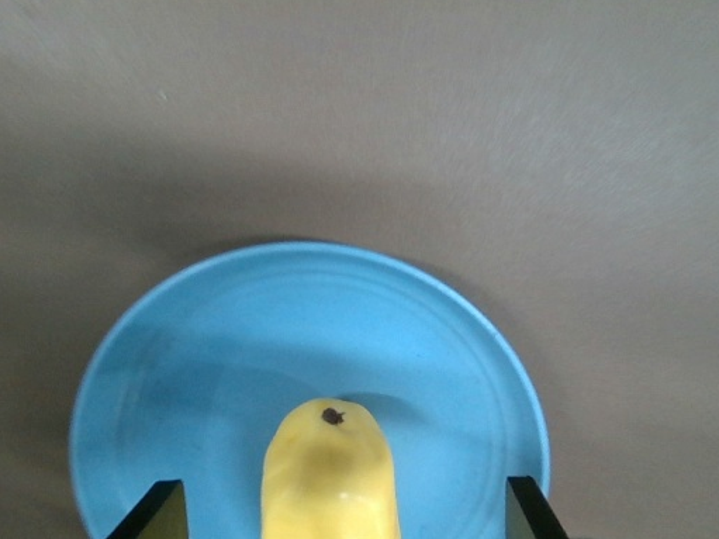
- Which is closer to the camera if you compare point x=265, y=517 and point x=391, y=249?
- point x=265, y=517
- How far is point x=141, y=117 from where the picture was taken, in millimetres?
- 219 millimeters
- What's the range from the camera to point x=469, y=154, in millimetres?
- 214 millimeters
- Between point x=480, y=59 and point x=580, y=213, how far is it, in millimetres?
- 71 millimeters
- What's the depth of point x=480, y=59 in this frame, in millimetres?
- 208 millimeters
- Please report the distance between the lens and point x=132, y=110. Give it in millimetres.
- 219 millimeters
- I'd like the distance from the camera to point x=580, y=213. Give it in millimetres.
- 216 millimeters
